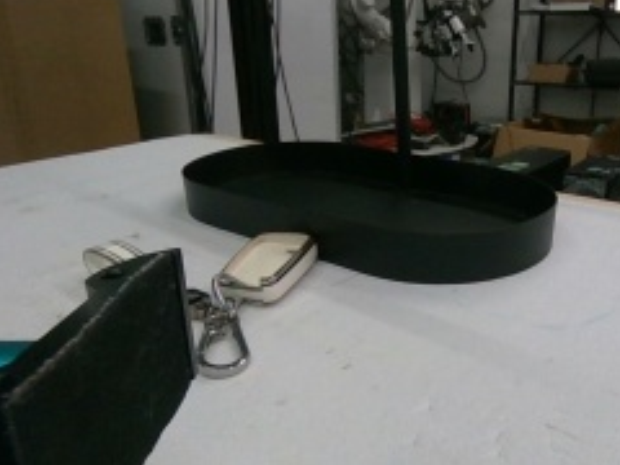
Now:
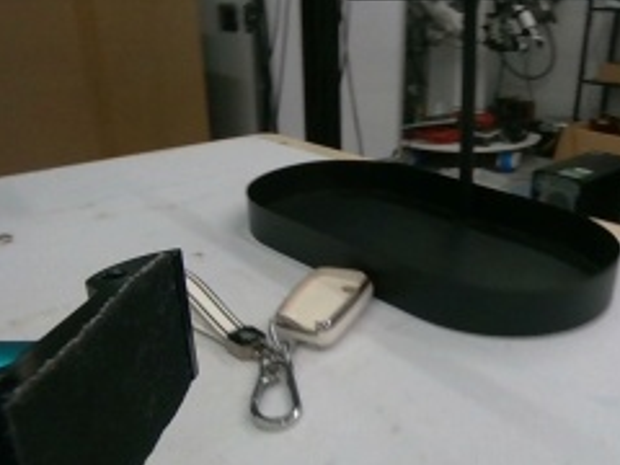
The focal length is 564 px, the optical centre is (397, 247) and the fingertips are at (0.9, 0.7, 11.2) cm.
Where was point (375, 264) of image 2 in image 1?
[319, 225]
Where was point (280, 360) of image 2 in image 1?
[225, 316]
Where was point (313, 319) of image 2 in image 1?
[258, 276]
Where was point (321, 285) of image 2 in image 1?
[264, 250]
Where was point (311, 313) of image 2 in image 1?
[255, 272]
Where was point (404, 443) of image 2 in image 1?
[355, 377]
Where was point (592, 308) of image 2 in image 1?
[534, 255]
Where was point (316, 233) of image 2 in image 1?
[257, 202]
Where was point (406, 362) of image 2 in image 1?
[354, 311]
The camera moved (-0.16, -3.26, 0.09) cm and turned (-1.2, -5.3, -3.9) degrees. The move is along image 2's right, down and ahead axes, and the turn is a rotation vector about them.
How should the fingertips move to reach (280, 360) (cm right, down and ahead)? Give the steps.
Match in image 1: (225, 316)
Lens distortion: small
Without the rotation = (225, 316) rotated by (1.2, 5.3, 3.9) degrees = (277, 293)
Shift in y = 293 - 360 = -67 px
Pixels from centre = 293 - 247 = 46 px
Depth = (focal length · move down - pixels from centre · move ahead) / shift = (564 · (-3.26) - 46 · 0.09) / (-67) = (-1838.64 - 4.14) / (-67) = -1842.78 / (-67) = 27.5 cm
Right of the camera = (x - centre x) · depth / focal length = (280 - 397) · 27.5 / 564 = -5.7 cm
Down from the camera = (y - centre y) · depth / focal length = (360 - 247) · 27.5 / 564 = 5.5 cm
Offset = (right, down, depth) - fingertips = (-5.7, 5.5, 27.5) - (0.9, 0.7, 11.2) = (-6.6, 4.8, 16.3) cm
If I closed now, would that point be between the fingertips? no
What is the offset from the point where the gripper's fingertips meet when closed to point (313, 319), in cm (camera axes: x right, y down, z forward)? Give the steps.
Match in image 1: (258, 276)
Lens distortion: small
Without the rotation = (258, 276) rotated by (1.2, 5.3, 3.9) degrees = (311, 256)
Shift in y = 256 - 319 = -63 px
Pixels from centre = 256 - 247 = 9 px
Depth = (focal length · move down - pixels from centre · move ahead) / shift = (564 · (-3.26) - 9 · 0.09) / (-63) = (-1838.64 - 0.81) / (-63) = -1839.45 / (-63) = 29.2 cm
Right of the camera = (x - centre x) · depth / focal length = (313 - 397) · 29.2 / 564 = -4.3 cm
Down from the camera = (y - centre y) · depth / focal length = (319 - 247) · 29.2 / 564 = 3.7 cm
Offset = (right, down, depth) - fingertips = (-4.3, 3.7, 29.2) - (0.9, 0.7, 11.2) = (-5.2, 3.0, 18.0) cm
If I closed now, would that point be between the fingertips? no
